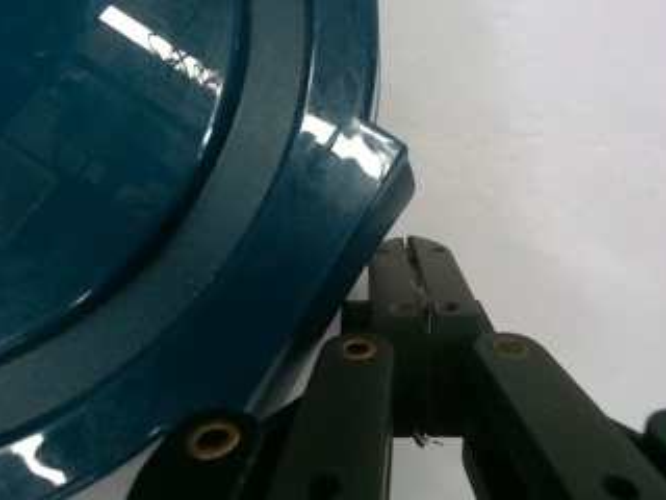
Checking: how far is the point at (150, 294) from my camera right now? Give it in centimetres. 8.1 centimetres.
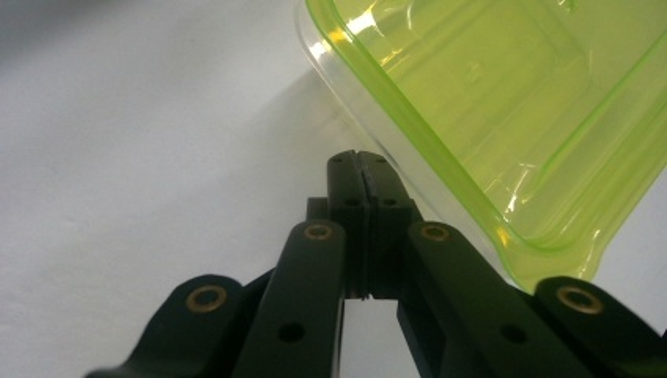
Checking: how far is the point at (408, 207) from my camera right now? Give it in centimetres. 7.8 centimetres.
